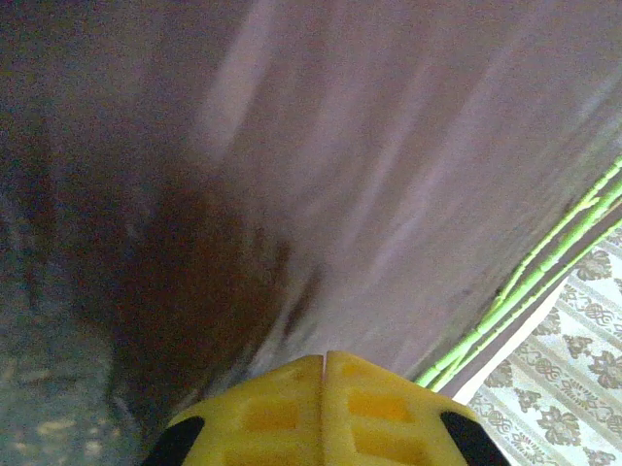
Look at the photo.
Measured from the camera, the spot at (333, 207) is 0.07 m away.
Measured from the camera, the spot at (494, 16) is 0.07 m away.
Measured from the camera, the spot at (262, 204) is 0.06 m away.
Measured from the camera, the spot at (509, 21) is 0.08 m away.
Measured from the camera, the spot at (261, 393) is 0.07 m away.
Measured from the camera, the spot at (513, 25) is 0.08 m away.
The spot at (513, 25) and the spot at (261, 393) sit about 0.09 m from each other.
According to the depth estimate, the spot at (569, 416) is 0.70 m from the camera.
